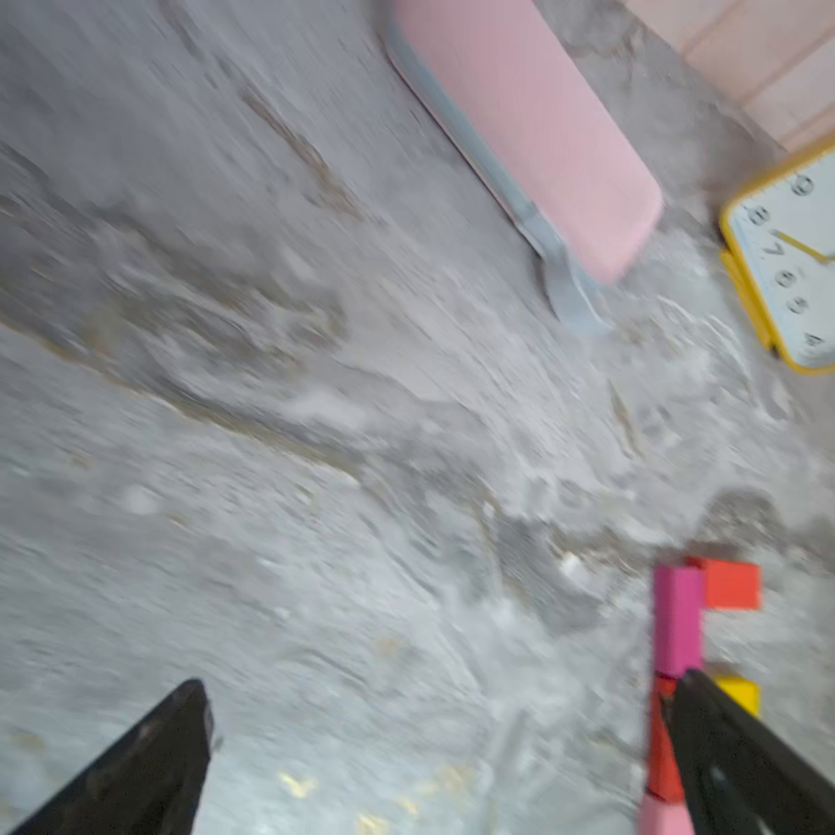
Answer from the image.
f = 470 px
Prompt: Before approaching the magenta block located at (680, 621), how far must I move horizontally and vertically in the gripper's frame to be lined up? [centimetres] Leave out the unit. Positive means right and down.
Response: (14.4, 13.9)

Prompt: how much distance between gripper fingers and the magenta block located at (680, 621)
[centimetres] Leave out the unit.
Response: 24.5

